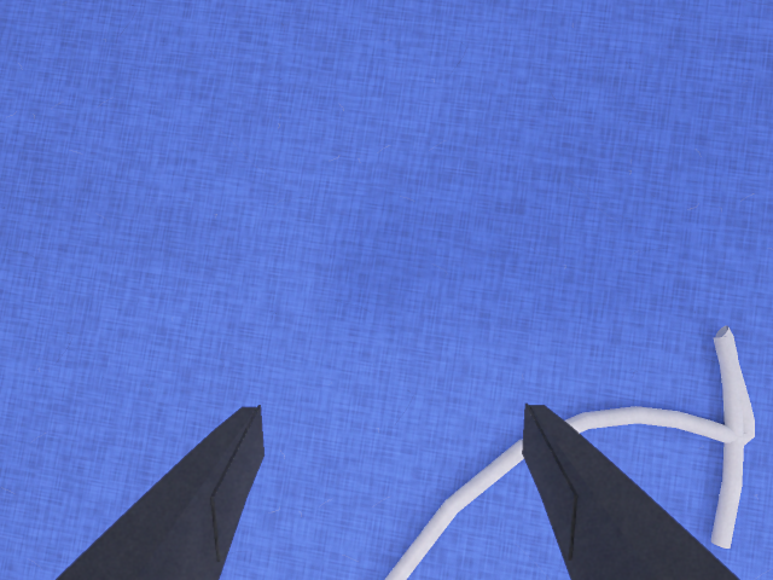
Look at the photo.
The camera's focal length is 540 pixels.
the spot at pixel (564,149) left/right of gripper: Right.
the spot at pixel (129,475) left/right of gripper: Left.
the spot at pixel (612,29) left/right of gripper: Right.
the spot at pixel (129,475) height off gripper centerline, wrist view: Down 0.06m.
